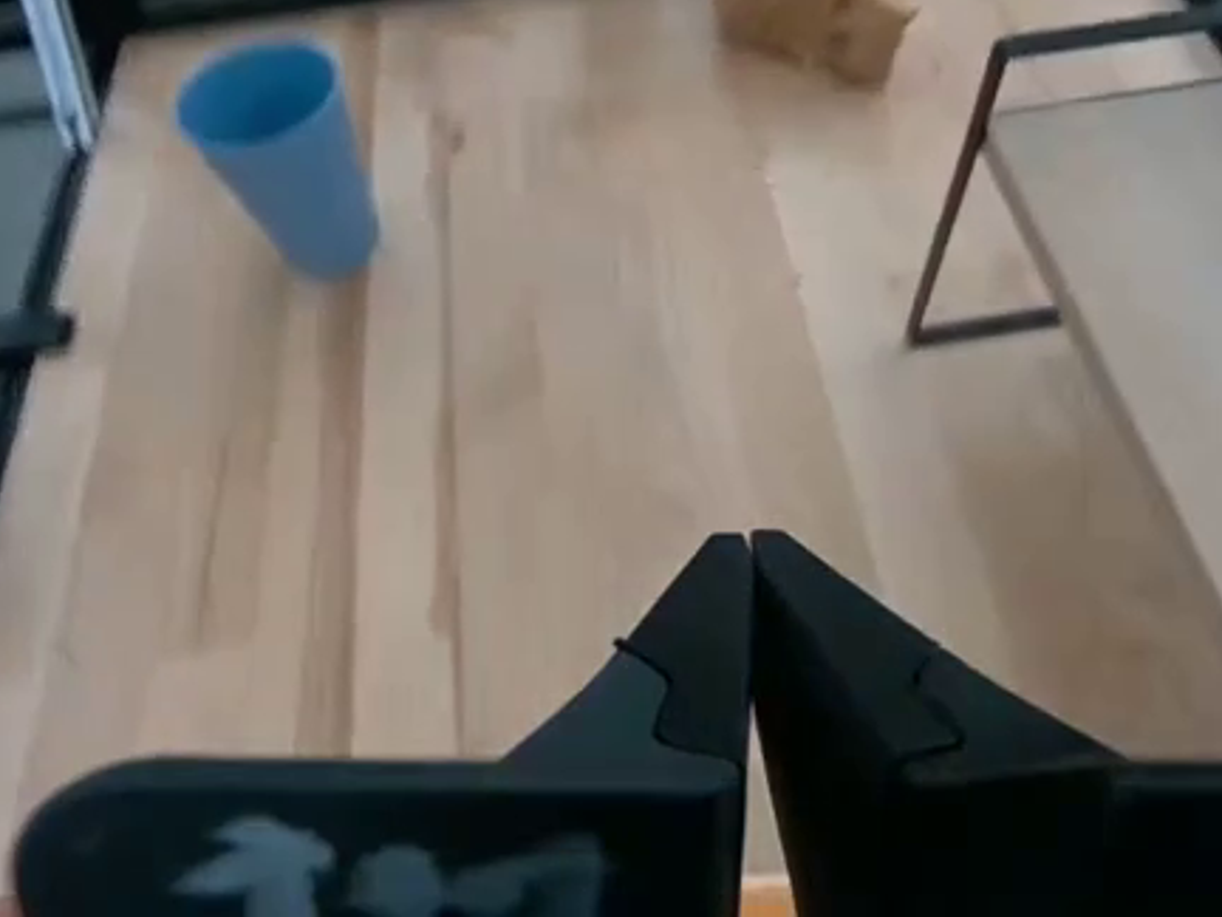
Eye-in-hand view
Rotating the image by a half turn, which half holds the wooden mug, right or left?
=> left
Counting the blue cup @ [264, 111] and the wooden mug, how many lie further right in the image than the wooden mug: one or none?
=> none
Is the blue cup more or less of a hazard to an arm working on the left side of the view than to one on the right?
=> more
